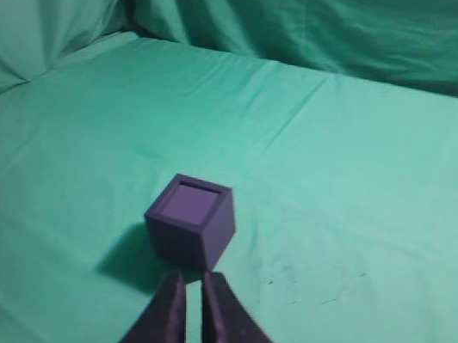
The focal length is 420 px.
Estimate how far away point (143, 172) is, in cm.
68.1
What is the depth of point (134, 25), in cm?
108.6
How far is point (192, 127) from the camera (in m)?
0.757
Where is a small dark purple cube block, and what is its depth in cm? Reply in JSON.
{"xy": [189, 220], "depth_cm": 48.3}
